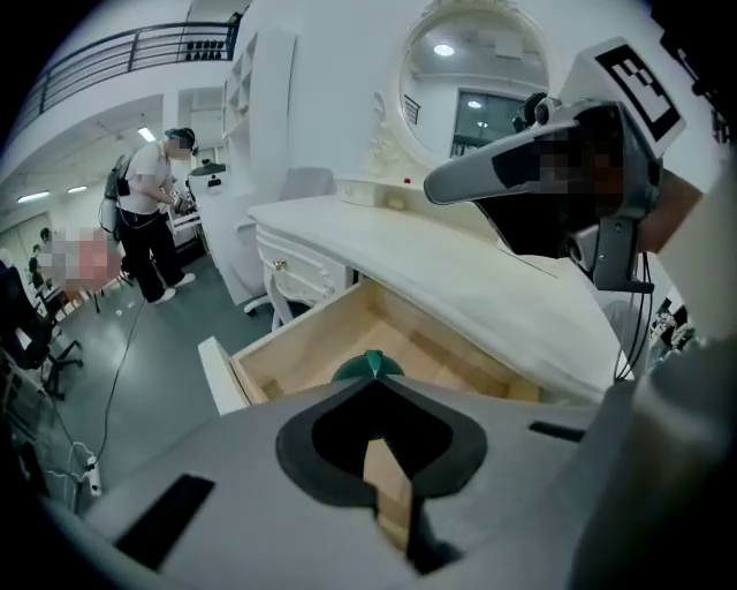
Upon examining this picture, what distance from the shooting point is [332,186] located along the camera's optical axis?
0.727m

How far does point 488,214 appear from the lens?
10.1cm

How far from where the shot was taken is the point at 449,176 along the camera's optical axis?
0.087 m

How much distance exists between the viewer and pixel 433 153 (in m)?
0.426

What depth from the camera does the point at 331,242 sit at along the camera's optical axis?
284 millimetres

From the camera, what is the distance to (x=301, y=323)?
211 mm

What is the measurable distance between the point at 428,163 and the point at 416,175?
5.6cm

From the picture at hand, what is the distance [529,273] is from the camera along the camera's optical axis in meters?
0.274

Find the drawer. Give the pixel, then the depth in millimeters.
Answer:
(297, 341), 216 millimeters

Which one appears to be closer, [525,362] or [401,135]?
[525,362]

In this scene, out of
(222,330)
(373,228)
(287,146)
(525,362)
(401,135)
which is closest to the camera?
(525,362)

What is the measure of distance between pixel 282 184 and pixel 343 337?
112.3 centimetres

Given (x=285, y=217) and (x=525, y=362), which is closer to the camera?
(x=525, y=362)

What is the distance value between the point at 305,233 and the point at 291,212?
0.189 m

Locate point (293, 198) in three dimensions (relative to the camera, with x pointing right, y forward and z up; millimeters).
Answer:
(-445, 878, 536)

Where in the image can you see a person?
(149, 213)

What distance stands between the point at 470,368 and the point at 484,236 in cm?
34.5

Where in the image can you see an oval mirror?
(476,95)

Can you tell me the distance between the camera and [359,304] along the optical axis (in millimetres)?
303

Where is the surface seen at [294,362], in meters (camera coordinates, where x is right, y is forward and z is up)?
(-0.108, 0.224, -0.100)
